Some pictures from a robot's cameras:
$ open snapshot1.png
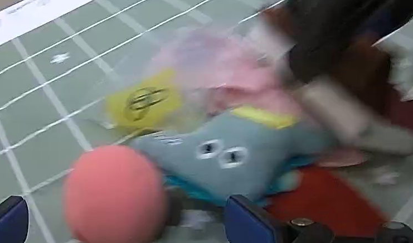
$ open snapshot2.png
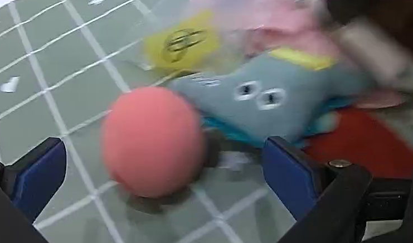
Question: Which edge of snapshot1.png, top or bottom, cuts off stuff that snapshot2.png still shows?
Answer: Bottom.

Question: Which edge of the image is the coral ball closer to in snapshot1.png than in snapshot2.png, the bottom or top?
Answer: Bottom.

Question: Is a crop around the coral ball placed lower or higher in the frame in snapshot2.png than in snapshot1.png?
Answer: Higher.

